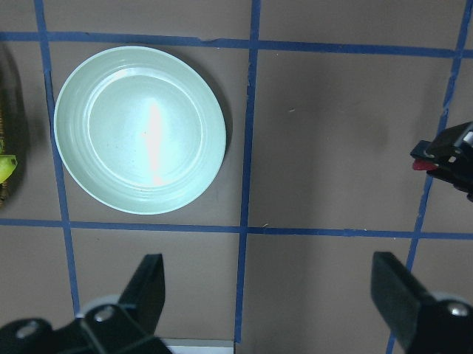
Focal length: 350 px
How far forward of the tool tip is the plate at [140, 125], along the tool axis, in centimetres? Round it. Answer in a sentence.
For the fingertips to be even with the plate at [140, 125], the arm must advance 27 centimetres.

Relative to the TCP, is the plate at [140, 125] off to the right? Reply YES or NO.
NO

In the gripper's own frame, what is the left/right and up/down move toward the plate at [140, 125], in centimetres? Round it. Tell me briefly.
The gripper should go 14 centimetres left and 5 centimetres up.

